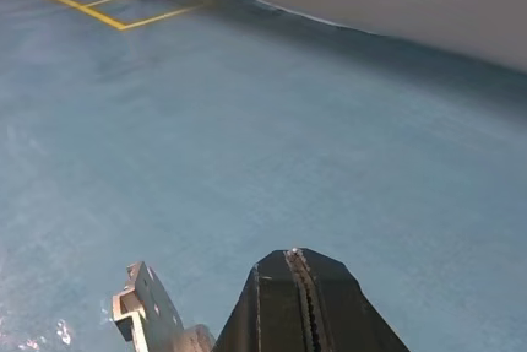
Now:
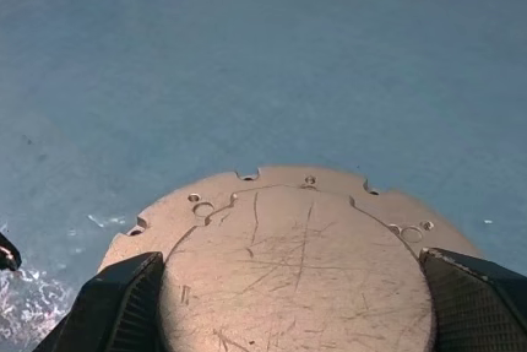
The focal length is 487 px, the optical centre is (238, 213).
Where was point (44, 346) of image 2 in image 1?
on the gripper
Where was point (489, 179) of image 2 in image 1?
out of view
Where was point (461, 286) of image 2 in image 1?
on the gripper
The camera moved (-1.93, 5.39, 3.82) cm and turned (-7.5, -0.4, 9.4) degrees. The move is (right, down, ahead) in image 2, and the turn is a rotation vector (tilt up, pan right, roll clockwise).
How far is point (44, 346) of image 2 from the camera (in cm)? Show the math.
Same point in image 1: it moves with the camera, so can't triangulate
Depth by eye ≈ 7.0 cm
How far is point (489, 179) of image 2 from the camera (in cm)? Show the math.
Same point in image 1: out of view, so can't triangulate
Depth by eye ≈ 17.8 cm
